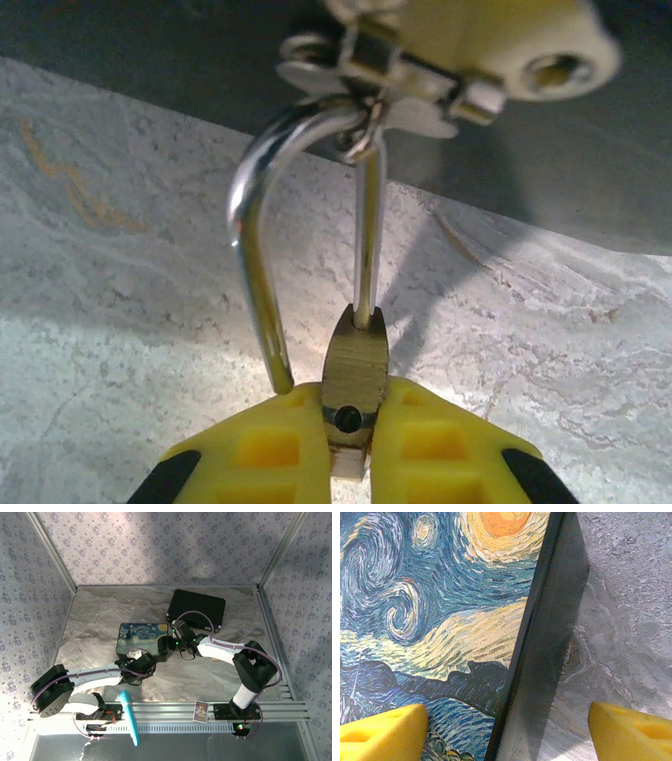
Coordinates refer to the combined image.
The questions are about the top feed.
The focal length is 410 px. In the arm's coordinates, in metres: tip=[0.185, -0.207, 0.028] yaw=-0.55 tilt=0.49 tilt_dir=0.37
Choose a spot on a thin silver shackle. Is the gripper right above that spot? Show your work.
Thin silver shackle: at (252, 242)
Where the gripper would land: (326, 379)
Gap right in the image: about -0.023 m
Gap up in the image: about 0.039 m
Image right, in the arm's axes = (cos(yaw), sin(yaw)) = (cos(-0.55), sin(-0.55)) = (0.853, -0.523)
Image up, in the arm's axes = (-sin(yaw), cos(yaw)) = (0.523, 0.853)
Move = gap right * image right + gap up * image up = -0.023 * (0.853, -0.523) + 0.039 * (0.523, 0.853) = (0.001, 0.045) m
New position = tip + move = (0.185, -0.207) + (0.001, 0.045) = (0.186, -0.162) m
Distance to move = sqrt(0.001^2 + 0.045^2) = 0.045 m
Lined up (within 0.02 m)? 0.045 >= 0.02, so no
